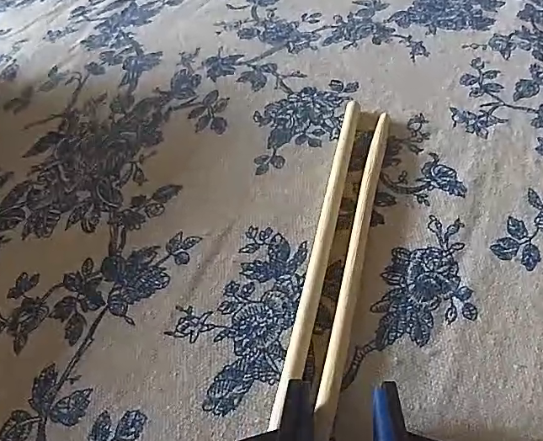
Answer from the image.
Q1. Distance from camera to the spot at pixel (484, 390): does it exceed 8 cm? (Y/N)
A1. Y

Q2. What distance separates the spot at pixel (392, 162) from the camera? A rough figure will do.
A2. about 7 in

